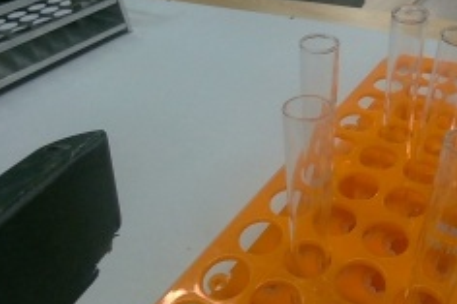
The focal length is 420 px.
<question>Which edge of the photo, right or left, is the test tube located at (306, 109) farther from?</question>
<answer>left</answer>
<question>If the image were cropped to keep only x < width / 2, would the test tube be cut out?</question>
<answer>yes</answer>
